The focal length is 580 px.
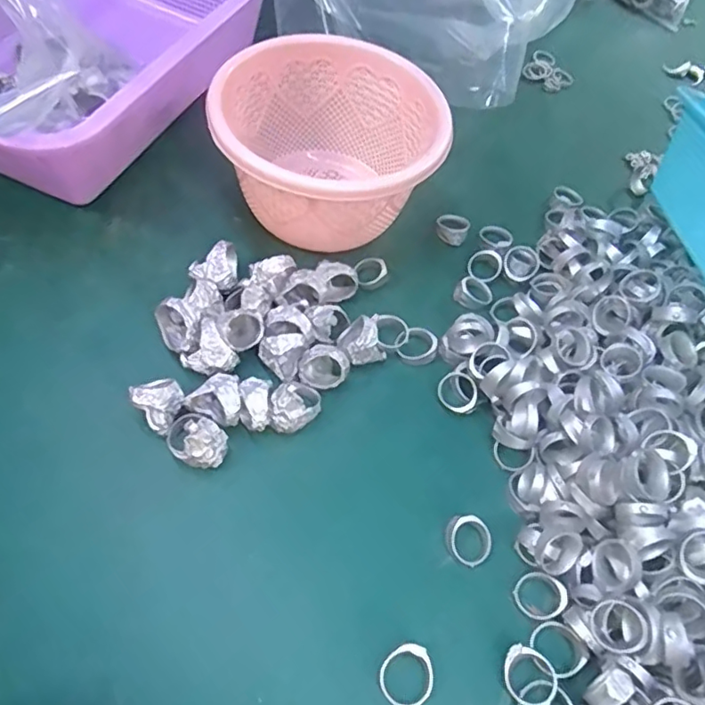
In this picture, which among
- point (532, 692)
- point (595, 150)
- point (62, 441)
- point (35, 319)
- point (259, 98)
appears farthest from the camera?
point (595, 150)

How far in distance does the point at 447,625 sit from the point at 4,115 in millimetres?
337

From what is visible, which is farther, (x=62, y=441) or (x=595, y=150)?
(x=595, y=150)

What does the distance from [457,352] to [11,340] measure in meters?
0.272

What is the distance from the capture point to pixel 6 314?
13.98 inches

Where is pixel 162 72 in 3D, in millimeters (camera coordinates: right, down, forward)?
(-122, -180, 374)

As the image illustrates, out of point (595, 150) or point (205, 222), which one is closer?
point (205, 222)

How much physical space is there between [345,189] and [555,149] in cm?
27.2

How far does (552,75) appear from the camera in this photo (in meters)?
0.562

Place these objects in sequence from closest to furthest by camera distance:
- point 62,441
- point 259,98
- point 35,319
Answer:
point 62,441 → point 35,319 → point 259,98

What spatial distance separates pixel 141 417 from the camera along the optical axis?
32.9cm

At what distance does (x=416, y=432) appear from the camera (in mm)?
350

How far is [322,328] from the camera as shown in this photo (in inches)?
13.84

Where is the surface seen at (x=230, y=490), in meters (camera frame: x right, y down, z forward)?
(-0.068, 0.077, 0.322)

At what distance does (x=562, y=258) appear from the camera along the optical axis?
16.08 inches

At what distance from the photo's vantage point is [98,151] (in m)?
0.360

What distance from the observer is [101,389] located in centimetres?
33.4

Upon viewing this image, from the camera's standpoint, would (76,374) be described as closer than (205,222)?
Yes

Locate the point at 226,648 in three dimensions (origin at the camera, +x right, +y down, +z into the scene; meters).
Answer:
(-0.061, 0.142, 0.280)

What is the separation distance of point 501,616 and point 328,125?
35.6cm

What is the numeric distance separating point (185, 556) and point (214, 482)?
0.136ft

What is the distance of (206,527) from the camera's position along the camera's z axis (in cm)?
31.1

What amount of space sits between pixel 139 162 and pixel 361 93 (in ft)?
0.571
